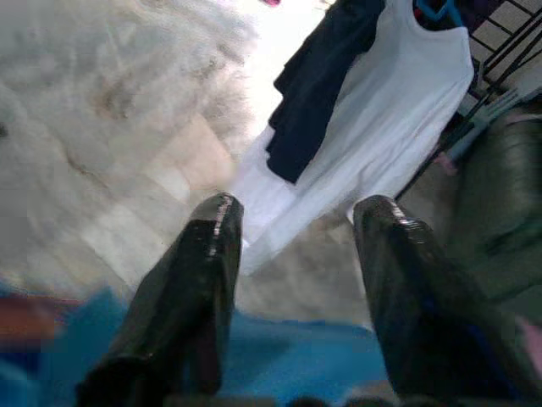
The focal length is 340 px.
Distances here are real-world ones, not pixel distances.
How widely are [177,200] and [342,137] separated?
0.535 metres

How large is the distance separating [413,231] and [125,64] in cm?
145.3

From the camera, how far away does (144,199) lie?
0.982 meters

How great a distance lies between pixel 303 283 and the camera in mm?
1002

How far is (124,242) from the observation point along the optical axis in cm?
89.4

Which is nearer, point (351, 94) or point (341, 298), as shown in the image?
point (351, 94)

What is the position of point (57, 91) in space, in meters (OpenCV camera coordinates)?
(-0.688, -0.350, 1.092)

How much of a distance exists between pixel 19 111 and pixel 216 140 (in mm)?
592

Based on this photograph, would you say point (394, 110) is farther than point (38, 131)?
No

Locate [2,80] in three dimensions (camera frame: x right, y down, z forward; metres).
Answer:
(-0.818, -0.366, 1.039)

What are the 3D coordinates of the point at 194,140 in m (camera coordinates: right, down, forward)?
(-0.269, -0.212, 1.197)

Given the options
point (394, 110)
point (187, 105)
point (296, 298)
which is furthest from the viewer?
point (187, 105)

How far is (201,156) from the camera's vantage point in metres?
1.162

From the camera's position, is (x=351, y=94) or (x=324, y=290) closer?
(x=351, y=94)

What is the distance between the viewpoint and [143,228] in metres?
0.931

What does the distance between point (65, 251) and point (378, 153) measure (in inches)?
30.20

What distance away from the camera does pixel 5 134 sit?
0.946 m

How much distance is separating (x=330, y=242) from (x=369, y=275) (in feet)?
3.512

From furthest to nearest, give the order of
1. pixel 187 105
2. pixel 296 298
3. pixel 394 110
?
pixel 187 105 > pixel 296 298 > pixel 394 110

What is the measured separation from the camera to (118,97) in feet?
3.866

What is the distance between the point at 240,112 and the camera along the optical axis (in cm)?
139.2

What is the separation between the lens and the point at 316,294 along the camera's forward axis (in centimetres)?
99.7

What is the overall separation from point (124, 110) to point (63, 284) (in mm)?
615
